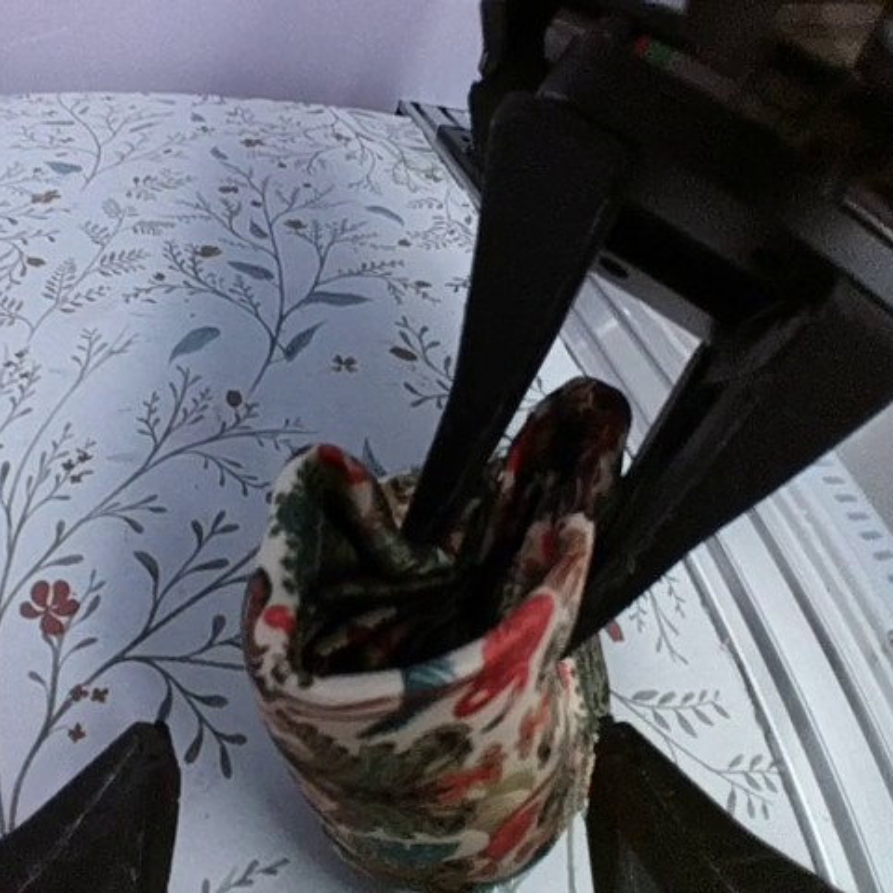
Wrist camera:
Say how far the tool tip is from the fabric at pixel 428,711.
4.0 centimeters

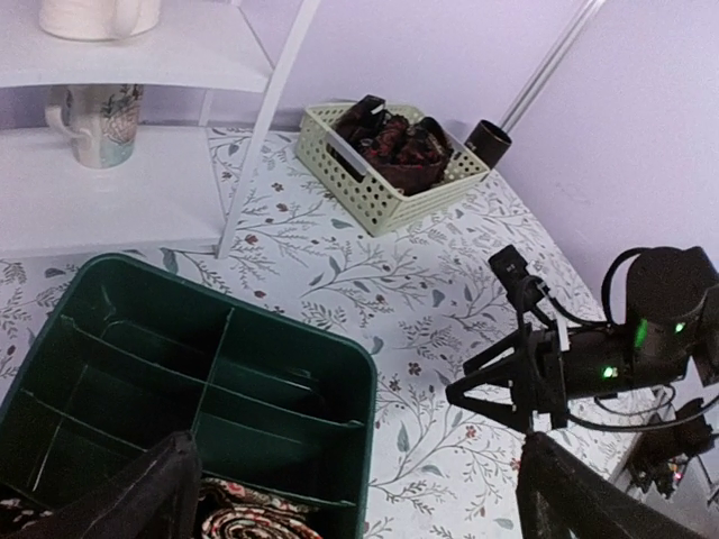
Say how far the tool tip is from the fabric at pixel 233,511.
16.0 centimeters

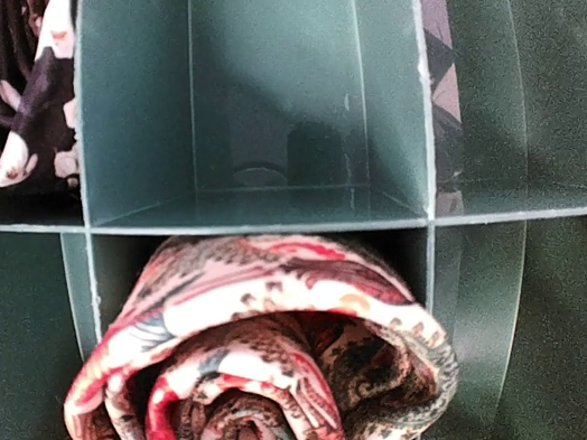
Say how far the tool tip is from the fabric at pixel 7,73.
10.3 centimeters

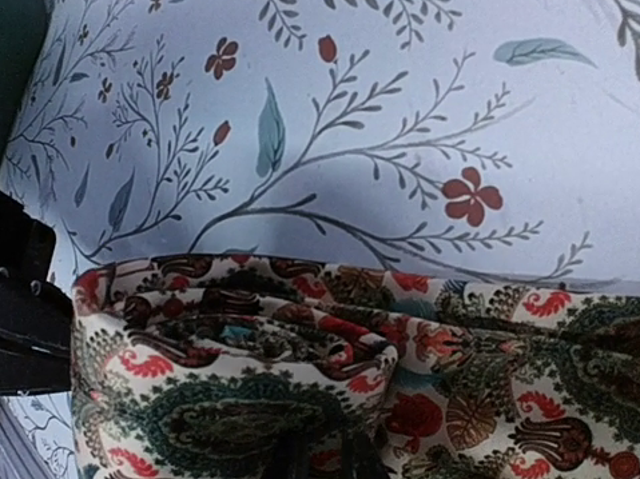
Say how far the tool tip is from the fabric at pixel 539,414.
4.8 centimeters

